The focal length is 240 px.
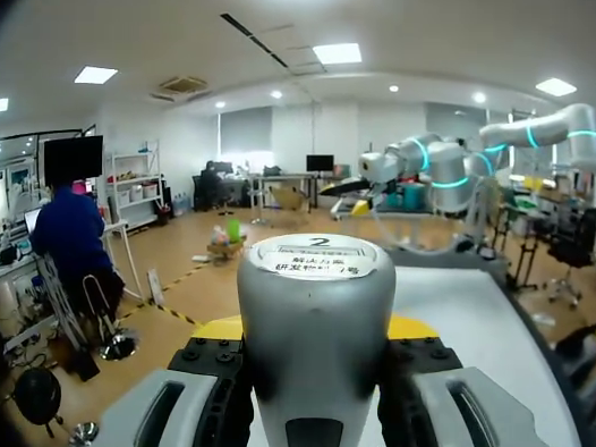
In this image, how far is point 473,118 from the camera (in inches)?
150.52

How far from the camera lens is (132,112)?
353.3cm

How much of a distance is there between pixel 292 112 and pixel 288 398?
5587mm

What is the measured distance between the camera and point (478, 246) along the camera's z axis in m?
1.830

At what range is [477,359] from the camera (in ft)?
0.949

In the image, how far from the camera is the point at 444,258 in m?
0.726

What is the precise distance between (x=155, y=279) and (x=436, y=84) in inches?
189.60

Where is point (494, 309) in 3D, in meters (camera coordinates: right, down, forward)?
(0.468, 0.217, 0.409)

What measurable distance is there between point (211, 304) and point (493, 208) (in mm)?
2976

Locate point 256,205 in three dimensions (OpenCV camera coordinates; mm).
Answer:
(-948, -395, 5431)

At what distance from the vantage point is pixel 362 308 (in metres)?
0.064

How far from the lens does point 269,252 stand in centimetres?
7.9

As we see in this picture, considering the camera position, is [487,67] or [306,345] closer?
[306,345]

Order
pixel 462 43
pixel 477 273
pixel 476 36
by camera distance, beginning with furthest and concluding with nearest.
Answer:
pixel 462 43 → pixel 476 36 → pixel 477 273

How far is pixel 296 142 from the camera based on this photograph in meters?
5.189

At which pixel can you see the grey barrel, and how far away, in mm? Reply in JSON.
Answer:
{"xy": [314, 309], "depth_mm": 62}

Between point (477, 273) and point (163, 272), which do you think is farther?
point (163, 272)

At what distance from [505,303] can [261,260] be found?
0.663m
